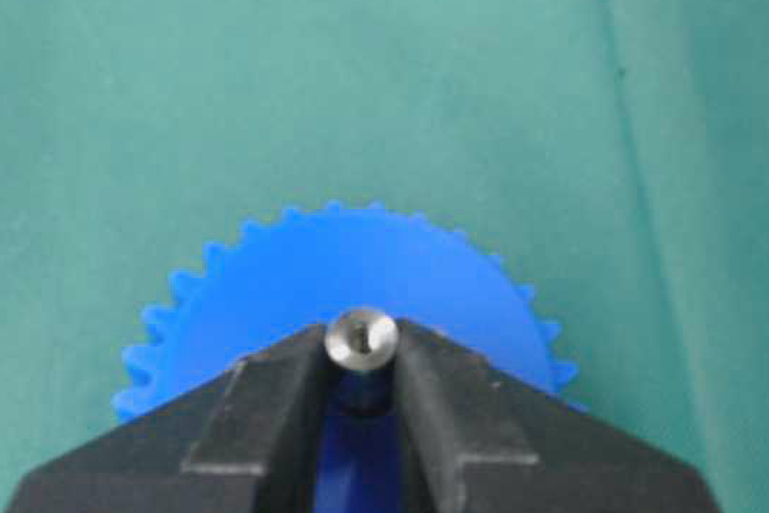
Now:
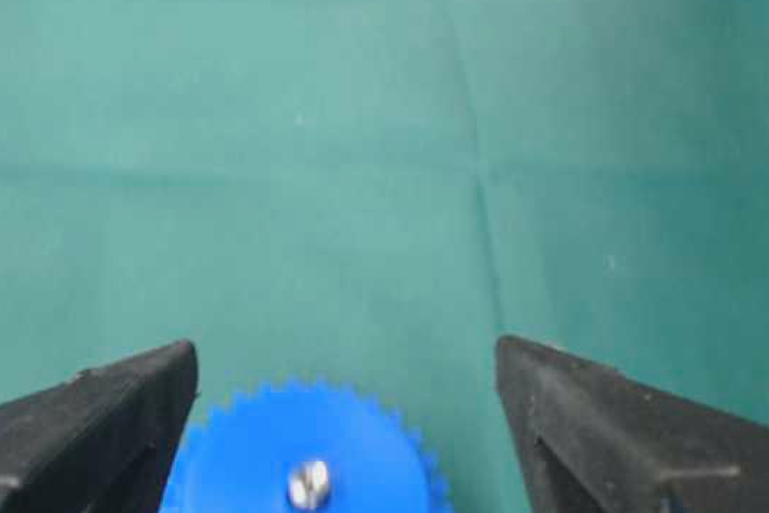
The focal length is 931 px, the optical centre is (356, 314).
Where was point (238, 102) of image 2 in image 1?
out of view
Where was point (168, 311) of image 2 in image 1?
[117, 130]
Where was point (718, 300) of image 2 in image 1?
out of view
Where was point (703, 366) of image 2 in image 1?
out of view
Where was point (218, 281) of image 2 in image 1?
[193, 87]
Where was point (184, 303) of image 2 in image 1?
[141, 117]
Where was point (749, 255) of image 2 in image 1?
out of view
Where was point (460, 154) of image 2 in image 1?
out of view
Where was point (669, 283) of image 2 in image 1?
out of view
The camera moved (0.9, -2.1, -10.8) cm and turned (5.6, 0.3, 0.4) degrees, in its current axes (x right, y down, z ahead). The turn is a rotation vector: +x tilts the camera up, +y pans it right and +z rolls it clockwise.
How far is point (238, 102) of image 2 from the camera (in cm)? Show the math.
Match in image 1: out of view, so can't triangulate
Estimated depth: about 37.9 cm
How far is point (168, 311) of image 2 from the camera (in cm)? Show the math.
Match in image 1: (117, 130)
Lens distortion: small
Corrected for the turn = (117, 130) rotated by (-5.6, -0.3, -0.4) degrees = (114, 225)
Disparity in y = 225 - 311 = -86 px
Pixels from centre = 225 - 314 = -89 px
Depth = (focal length * move down - pixels from centre * move ahead) / disparity = (931 * (-2.1) - (-89) * (-10.8)) / (-86) = (-1955.1 - 961.2) / (-86) = -2916.3 / (-86) = 33.9 cm
